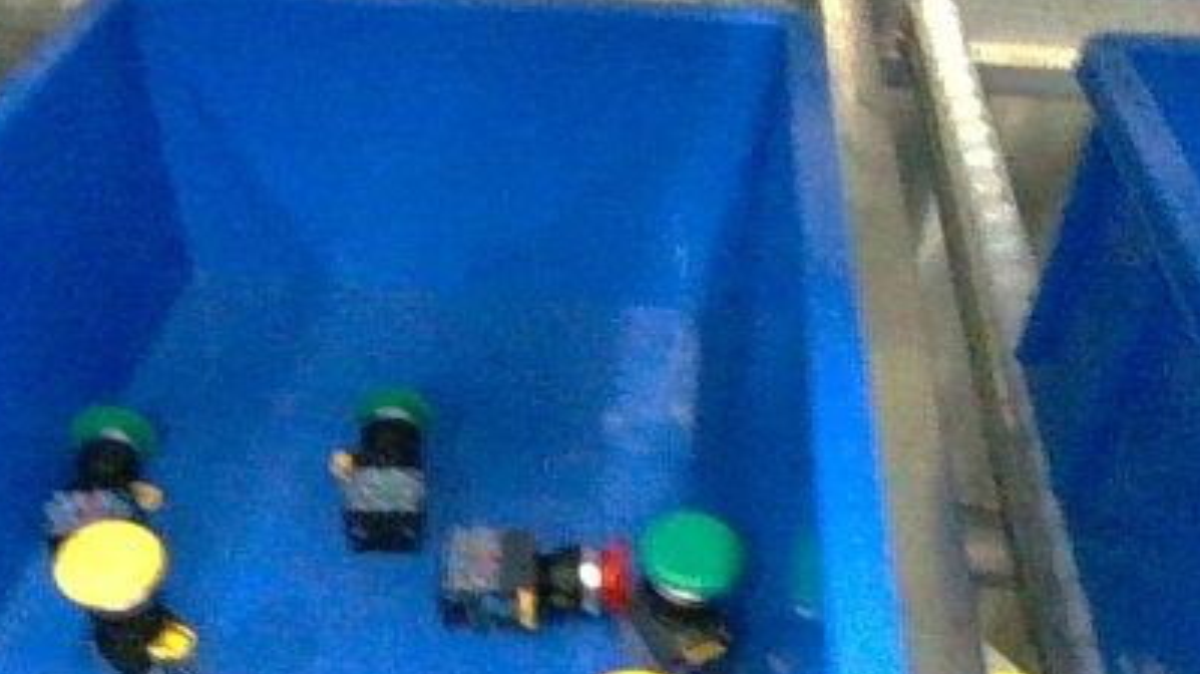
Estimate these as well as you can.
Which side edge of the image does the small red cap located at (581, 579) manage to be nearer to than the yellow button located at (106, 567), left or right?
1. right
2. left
1
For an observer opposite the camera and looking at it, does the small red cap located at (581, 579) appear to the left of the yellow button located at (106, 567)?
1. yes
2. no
1
